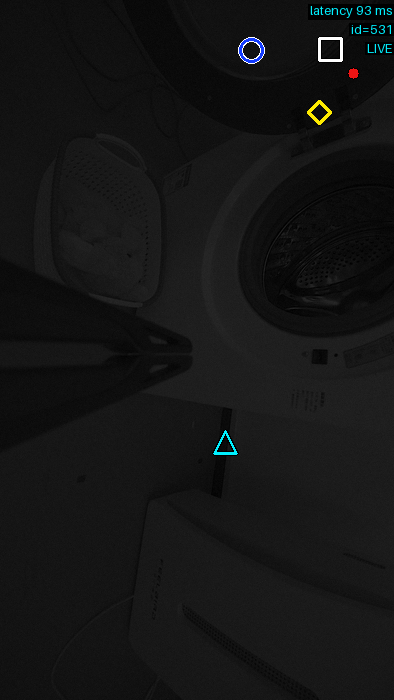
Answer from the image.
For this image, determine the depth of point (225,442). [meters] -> 1.02
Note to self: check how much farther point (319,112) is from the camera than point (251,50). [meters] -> 0.06
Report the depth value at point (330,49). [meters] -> 0.36
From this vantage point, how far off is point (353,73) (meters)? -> 0.39
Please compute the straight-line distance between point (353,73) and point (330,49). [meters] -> 0.05
